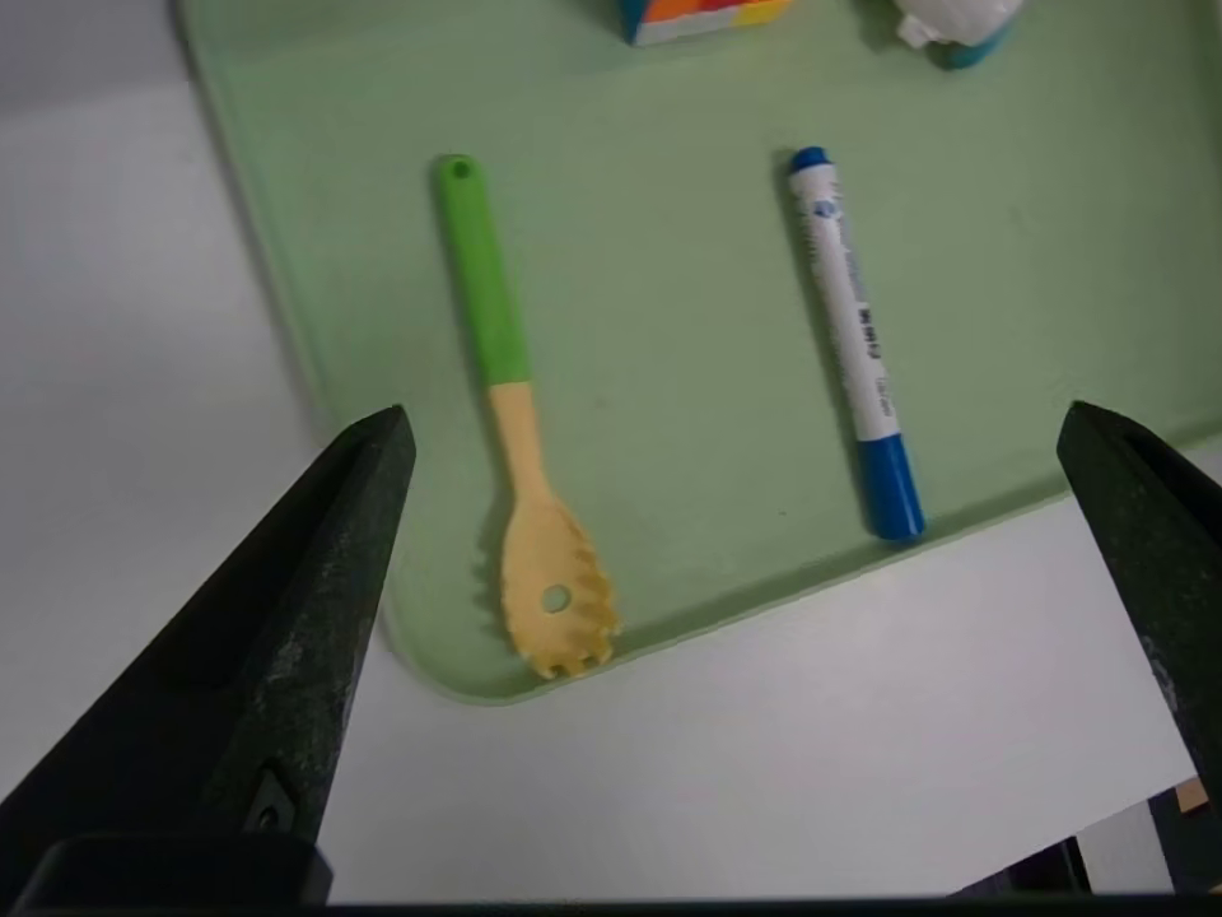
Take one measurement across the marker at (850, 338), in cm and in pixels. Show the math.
Actual size ~ 14.5 cm
Opposite edges: (803, 150), (902, 540)
Size in pixels = sqrt((902 - 803)**2 + (540 - 150)**2) = 402 px
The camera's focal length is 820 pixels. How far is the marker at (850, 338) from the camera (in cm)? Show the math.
Distance from the camera = focal length * actual size / size in pixels = 820 * 14.5 / 402 = 29.6 cm
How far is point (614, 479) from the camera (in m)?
0.291
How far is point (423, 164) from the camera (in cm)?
27.5
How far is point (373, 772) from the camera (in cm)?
27.7
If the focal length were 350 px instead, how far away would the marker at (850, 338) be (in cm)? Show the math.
Distance from the camera = focal length * actual size / size in pixels = 350 * 14.5 / 402 = 12.6 cm
